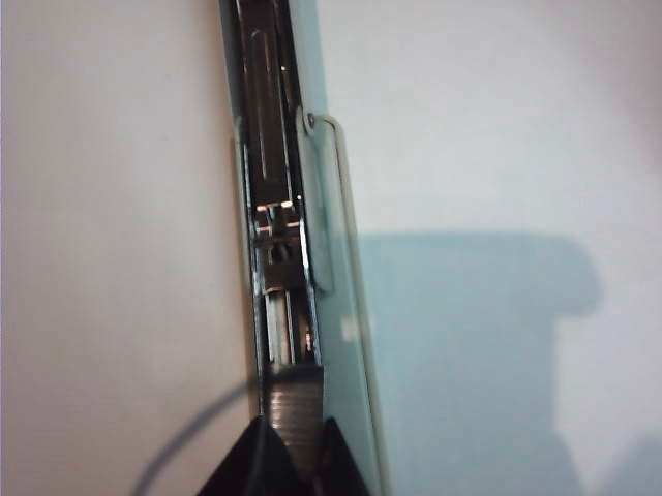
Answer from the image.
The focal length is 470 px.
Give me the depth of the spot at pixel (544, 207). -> approx. 14.2 cm
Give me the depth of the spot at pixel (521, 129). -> approx. 14.8 cm
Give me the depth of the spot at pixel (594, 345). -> approx. 13.3 cm
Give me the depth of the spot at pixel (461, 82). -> approx. 15.3 cm
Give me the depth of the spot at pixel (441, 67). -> approx. 15.5 cm
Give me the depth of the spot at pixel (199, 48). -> approx. 16.9 cm
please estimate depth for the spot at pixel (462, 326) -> approx. 13.9 cm
